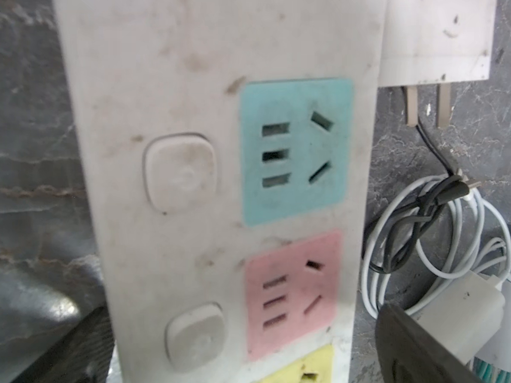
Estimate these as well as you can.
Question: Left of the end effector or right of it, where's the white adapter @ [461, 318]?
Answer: Right.

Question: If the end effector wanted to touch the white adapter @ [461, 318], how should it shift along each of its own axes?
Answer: 4.8 inches right, then 2.3 inches down, then 1.7 inches forward.

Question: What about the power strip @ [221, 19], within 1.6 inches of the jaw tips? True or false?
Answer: False.

